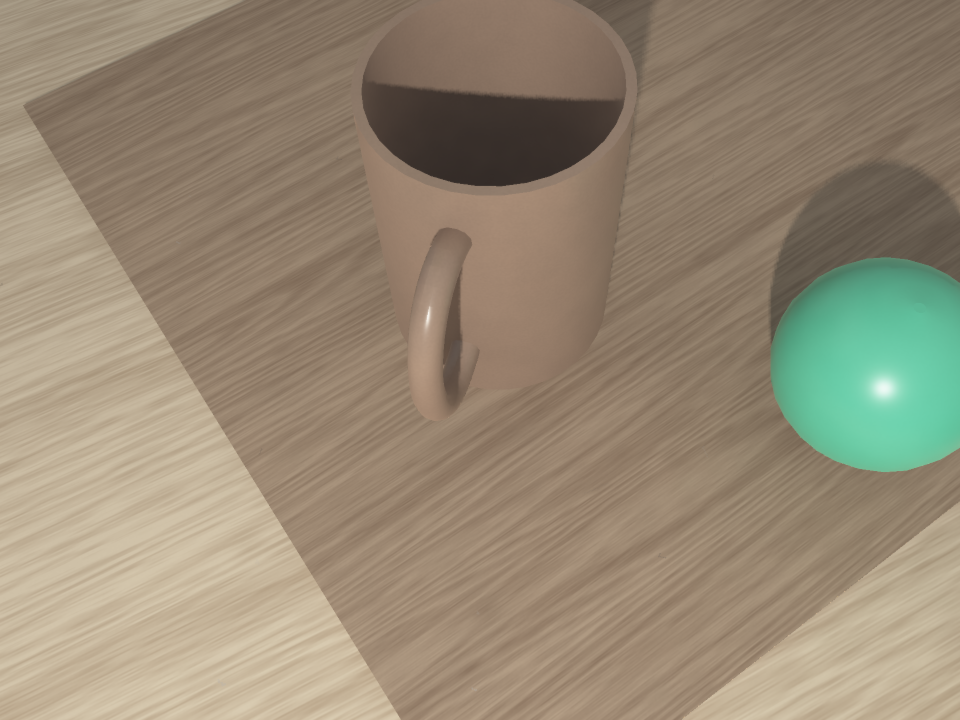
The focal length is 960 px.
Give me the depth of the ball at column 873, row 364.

Estimated at 10.7 inches.

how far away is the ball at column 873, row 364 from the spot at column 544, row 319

Around 3.8 inches.

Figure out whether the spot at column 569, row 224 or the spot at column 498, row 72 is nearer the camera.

It looks like the spot at column 569, row 224 is nearer.

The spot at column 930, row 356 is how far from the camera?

10.6 inches, roughly.

